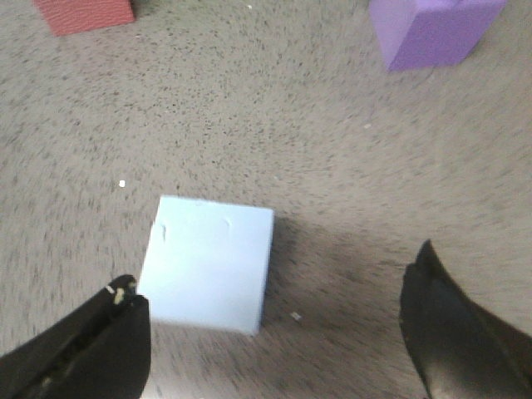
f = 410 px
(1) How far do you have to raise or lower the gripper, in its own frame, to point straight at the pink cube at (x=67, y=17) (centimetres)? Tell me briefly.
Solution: It's 8.3 centimetres up in the gripper's frame.
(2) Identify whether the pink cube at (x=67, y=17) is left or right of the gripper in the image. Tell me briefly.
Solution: Should be left.
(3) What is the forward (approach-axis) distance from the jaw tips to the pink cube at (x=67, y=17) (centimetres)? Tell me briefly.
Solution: 21.9 centimetres more.
